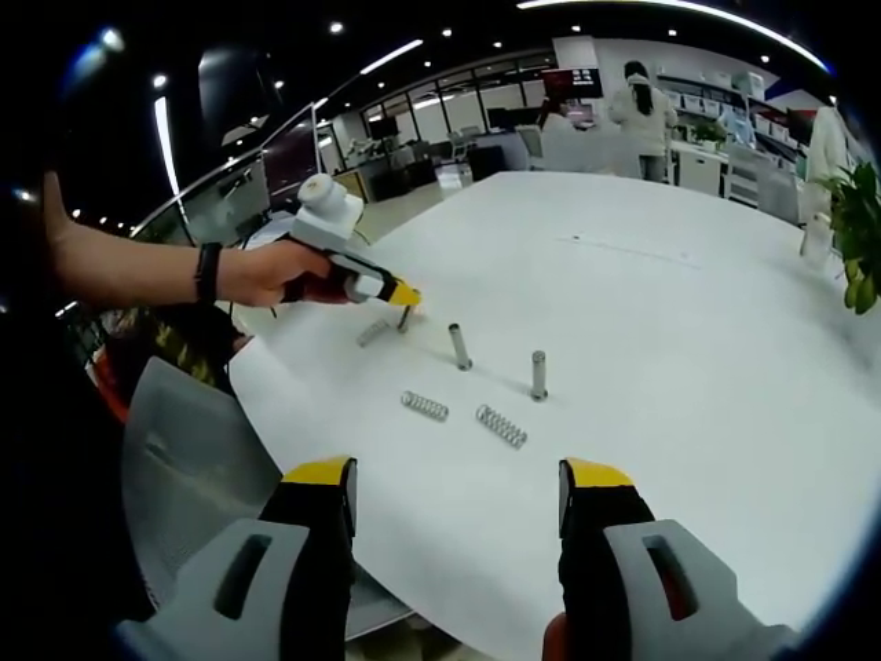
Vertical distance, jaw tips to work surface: 11.2 centimetres
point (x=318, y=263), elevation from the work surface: 15.1 centimetres
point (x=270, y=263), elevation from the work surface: 17.9 centimetres
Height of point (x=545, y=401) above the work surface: 0.0 centimetres
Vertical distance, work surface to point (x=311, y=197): 21.8 centimetres
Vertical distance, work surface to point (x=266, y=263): 18.1 centimetres
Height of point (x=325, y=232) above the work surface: 17.8 centimetres
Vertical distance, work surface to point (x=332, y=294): 10.2 centimetres
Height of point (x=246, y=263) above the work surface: 19.3 centimetres
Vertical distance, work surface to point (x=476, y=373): 0.0 centimetres
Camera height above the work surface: 23.9 centimetres
